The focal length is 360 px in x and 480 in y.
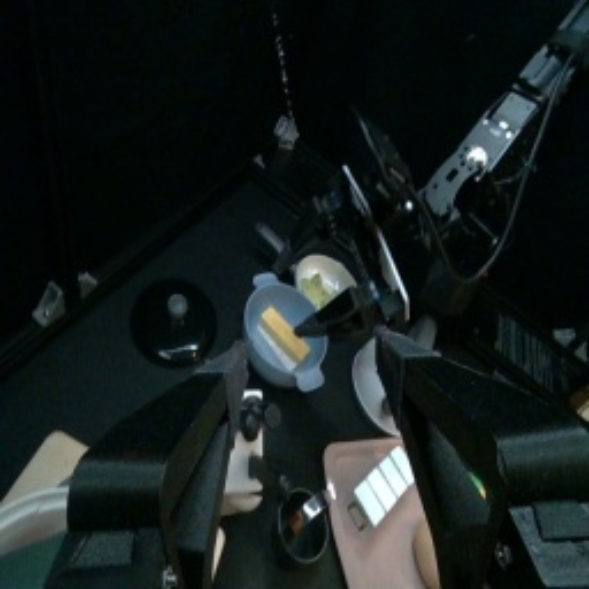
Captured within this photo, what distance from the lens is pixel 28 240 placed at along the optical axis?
37.4 centimetres

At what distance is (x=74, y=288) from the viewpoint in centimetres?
44.5

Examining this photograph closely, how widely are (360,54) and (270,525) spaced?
0.72 meters

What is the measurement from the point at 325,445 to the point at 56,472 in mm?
314

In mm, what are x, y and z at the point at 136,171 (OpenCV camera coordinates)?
(-217, -130, 493)

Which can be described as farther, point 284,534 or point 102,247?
point 102,247

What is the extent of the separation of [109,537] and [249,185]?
2.293 ft

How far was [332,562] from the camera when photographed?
0.40 m

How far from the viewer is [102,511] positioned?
6.9 centimetres

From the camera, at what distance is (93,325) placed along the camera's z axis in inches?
17.95

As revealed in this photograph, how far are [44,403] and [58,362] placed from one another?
4.1 centimetres

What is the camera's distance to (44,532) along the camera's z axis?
0.677 feet

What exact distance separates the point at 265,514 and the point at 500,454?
0.38 m

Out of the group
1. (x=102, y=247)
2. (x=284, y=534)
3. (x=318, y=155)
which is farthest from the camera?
(x=318, y=155)

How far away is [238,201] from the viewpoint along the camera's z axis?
27.23 inches

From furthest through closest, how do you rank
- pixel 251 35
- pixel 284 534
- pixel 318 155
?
pixel 318 155
pixel 251 35
pixel 284 534

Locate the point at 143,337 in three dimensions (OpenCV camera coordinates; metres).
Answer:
(-0.194, 0.038, 0.461)

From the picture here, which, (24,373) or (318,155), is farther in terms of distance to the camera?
(318,155)

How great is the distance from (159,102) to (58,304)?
233 millimetres

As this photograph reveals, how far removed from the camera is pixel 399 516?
447 mm

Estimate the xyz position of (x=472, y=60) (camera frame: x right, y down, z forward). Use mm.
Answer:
(343, -343, 689)

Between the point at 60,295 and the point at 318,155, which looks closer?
the point at 60,295

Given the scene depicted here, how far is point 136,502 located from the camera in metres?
0.07
